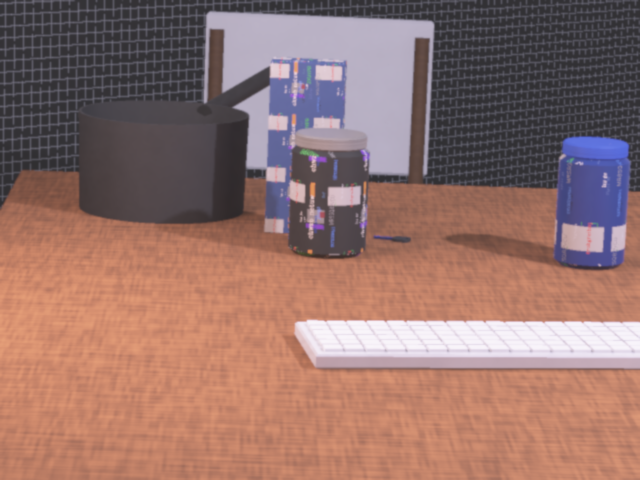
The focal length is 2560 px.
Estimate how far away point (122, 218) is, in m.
2.93
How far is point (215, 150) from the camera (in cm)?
292.9
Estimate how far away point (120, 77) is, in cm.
634.1
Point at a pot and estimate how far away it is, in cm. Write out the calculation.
Pixel: (166, 158)
Endpoints: (79, 145), (247, 145)
Apparent span = 247 - 79 = 168 px
Actual span ~ 19.5 cm
Depth = focal length * actual span / apparent span = 2560 * 19.5 / 168 = 297.1 cm
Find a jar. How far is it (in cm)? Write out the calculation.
Pixel: (328, 193)
Endpoints: (326, 258), (331, 128)
Apparent span = sqrt((331 - 326)**2 + (258 - 128)**2) = 130 px
Actual span ~ 14.3 cm
Depth = focal length * actual span / apparent span = 2560 * 14.3 / 130 = 281.6 cm
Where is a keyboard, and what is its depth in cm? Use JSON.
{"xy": [471, 345], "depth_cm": 231.1}
